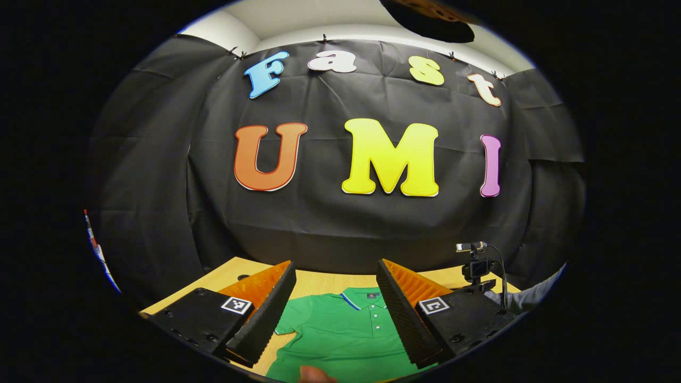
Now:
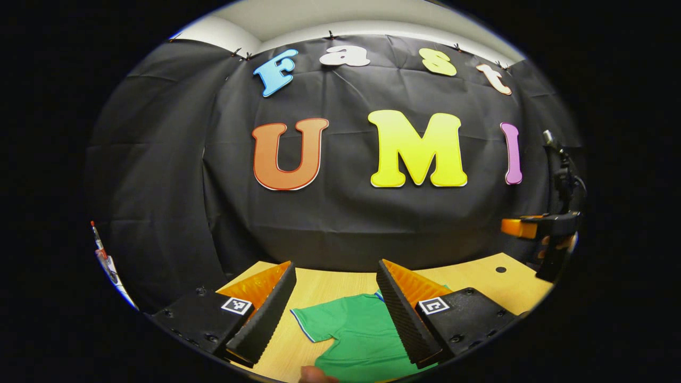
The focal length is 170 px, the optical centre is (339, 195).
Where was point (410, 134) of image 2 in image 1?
[385, 143]
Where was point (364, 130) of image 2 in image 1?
[340, 137]
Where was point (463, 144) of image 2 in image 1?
[438, 155]
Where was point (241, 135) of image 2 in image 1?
[225, 135]
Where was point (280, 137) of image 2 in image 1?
[261, 139]
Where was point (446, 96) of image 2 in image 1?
[428, 105]
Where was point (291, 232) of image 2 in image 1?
[264, 231]
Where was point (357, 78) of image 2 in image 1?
[340, 84]
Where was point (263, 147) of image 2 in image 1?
[244, 148]
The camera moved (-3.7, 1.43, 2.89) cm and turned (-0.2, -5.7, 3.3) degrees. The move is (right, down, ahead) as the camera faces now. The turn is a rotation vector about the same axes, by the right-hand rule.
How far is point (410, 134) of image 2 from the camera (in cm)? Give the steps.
In image 1: (385, 143)
Lens distortion: too large to triangulate
Estimated depth: about 47.8 cm
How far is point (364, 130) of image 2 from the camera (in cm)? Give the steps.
In image 1: (340, 137)
Lens distortion: too large to triangulate
Estimated depth: about 51.3 cm
